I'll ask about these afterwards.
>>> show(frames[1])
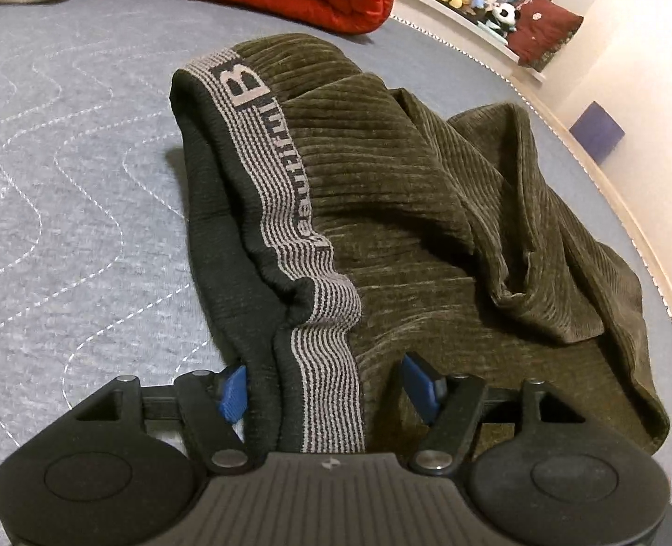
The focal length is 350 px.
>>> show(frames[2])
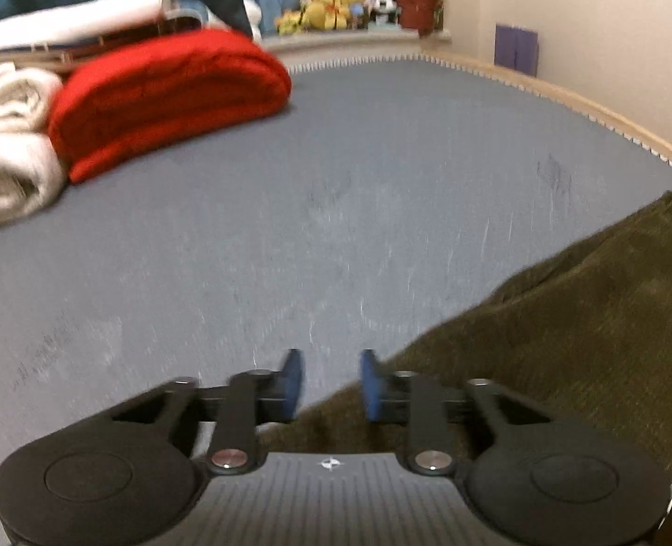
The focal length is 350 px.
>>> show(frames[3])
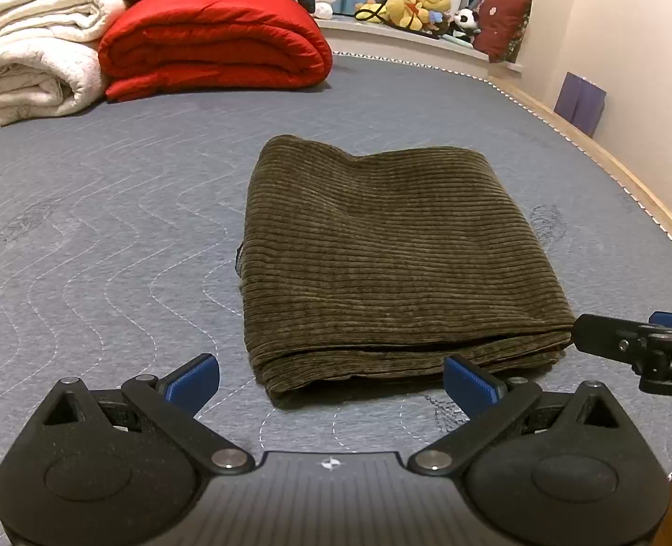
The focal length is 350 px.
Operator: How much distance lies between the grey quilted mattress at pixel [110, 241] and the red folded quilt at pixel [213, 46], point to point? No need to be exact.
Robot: around 60 cm
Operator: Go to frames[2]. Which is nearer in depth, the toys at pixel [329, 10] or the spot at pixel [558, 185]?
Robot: the spot at pixel [558, 185]
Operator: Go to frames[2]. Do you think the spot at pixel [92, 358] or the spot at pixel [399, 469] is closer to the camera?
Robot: the spot at pixel [399, 469]
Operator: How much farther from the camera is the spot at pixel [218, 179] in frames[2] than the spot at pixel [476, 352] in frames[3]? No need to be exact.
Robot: 32 cm
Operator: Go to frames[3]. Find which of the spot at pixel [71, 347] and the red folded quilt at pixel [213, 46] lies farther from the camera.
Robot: the red folded quilt at pixel [213, 46]
